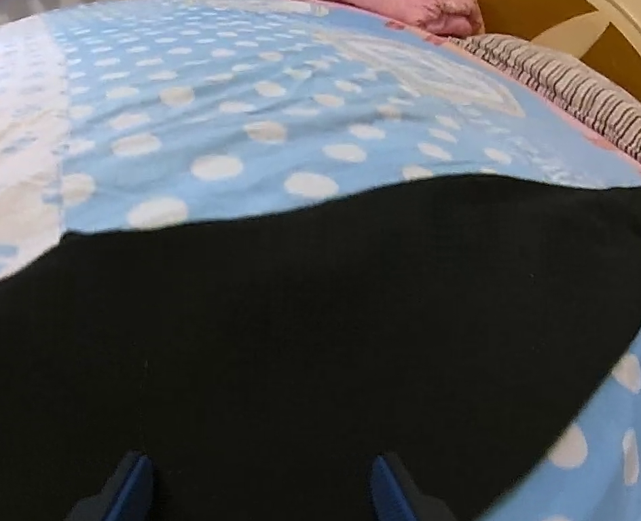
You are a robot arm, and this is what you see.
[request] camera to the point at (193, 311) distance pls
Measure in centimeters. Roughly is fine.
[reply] The depth is 14 centimeters.
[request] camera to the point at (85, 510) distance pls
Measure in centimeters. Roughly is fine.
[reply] The depth is 7 centimeters.
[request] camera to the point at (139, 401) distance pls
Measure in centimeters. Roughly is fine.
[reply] The depth is 11 centimeters.
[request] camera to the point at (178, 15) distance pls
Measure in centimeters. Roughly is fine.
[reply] The depth is 72 centimeters.
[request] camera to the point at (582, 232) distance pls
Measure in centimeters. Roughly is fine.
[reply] The depth is 27 centimeters.
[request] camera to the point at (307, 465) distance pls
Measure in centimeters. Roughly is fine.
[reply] The depth is 11 centimeters.
